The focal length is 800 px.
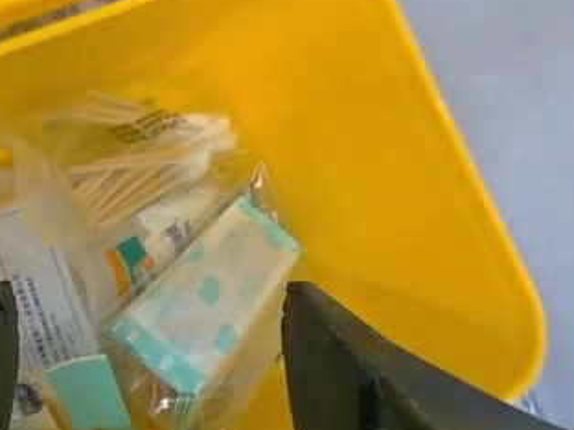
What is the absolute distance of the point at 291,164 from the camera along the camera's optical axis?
331 mm

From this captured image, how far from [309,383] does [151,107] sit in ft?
0.65

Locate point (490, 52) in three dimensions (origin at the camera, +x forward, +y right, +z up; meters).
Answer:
(0.407, 0.097, 0.079)

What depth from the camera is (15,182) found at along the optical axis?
25.7 centimetres

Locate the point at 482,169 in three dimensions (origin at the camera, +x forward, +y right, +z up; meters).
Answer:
(0.437, 0.100, 0.024)

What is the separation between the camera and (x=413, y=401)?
0.299ft

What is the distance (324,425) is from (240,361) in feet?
0.54

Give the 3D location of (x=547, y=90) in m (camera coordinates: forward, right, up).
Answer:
(0.393, 0.118, 0.058)

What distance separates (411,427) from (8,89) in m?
0.18

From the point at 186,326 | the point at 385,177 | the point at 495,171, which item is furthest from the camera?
the point at 495,171

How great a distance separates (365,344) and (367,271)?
214mm

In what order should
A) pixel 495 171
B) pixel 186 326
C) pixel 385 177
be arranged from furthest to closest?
1. pixel 495 171
2. pixel 385 177
3. pixel 186 326

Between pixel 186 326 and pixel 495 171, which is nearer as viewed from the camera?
pixel 186 326

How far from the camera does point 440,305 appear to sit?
298mm

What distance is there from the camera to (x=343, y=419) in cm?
10.6

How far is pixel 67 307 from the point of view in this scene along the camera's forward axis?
0.833ft

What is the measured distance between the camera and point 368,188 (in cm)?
30.5

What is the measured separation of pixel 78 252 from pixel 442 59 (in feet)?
0.80

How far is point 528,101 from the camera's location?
402mm

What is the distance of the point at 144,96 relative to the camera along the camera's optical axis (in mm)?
325

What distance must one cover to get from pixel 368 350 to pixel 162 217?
7.77 inches
